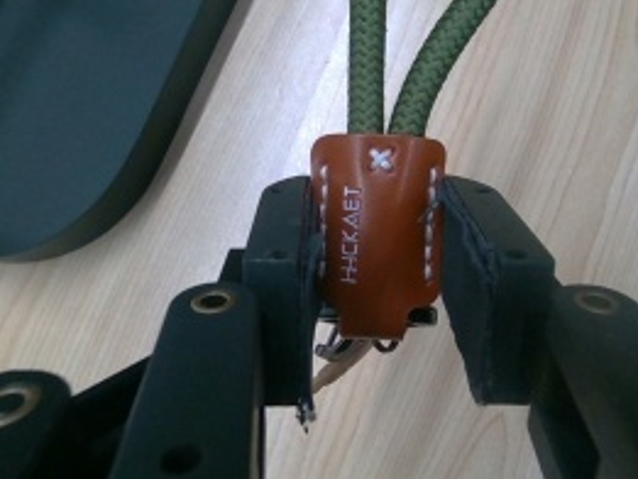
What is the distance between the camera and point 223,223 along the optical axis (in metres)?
0.249

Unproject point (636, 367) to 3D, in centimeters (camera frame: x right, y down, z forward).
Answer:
(3.8, 1.5, 6.2)

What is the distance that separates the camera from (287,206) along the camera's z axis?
0.098 m

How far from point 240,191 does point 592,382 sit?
0.204 m

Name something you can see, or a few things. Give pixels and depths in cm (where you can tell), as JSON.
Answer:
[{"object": "dark oval tray", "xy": [8, 94], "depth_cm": 27.0}, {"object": "green cord", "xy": [451, 40]}]

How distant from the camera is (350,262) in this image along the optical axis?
0.326 ft

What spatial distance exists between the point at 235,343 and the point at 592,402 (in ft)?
0.143

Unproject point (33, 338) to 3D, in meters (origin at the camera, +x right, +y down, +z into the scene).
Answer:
(-0.136, 0.047, 0.258)

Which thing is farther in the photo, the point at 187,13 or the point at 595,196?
the point at 187,13

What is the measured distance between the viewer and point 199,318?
7.3cm

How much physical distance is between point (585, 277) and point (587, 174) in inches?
1.79

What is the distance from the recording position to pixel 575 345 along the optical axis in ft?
0.218

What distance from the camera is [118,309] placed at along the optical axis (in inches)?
9.97

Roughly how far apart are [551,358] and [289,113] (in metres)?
0.196

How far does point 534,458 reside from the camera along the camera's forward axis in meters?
0.220

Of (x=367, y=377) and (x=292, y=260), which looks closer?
(x=292, y=260)

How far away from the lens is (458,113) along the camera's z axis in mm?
239

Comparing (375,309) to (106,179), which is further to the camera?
(106,179)
